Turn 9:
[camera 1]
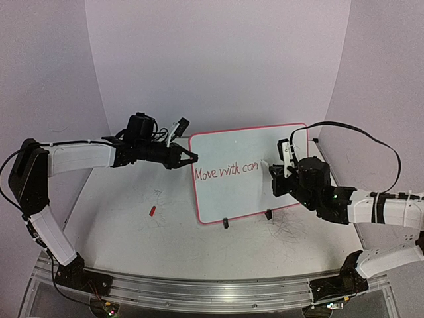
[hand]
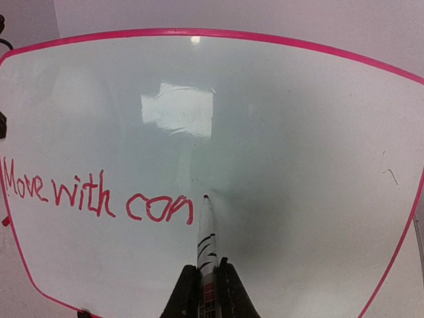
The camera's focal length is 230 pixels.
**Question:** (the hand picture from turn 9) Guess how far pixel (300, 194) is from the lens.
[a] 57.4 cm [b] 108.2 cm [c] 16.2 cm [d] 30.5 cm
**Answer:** c

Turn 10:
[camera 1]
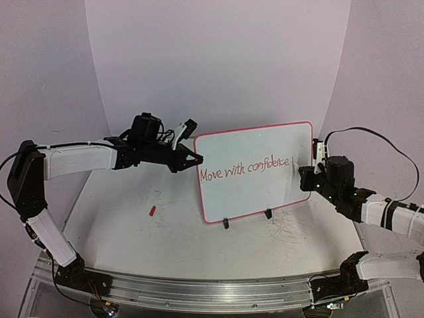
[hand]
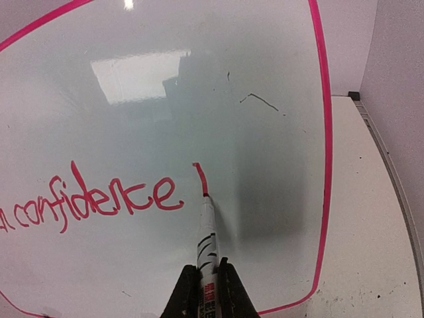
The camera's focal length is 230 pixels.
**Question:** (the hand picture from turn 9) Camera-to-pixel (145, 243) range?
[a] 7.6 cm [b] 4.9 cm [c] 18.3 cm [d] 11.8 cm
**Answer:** c

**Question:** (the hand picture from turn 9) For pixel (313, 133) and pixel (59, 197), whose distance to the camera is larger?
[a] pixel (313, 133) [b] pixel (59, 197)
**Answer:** b

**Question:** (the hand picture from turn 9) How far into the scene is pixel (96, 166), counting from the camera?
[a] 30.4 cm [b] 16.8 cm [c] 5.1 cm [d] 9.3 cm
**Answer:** b

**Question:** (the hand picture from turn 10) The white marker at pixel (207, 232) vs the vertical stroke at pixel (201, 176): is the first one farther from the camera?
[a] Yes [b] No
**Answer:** b

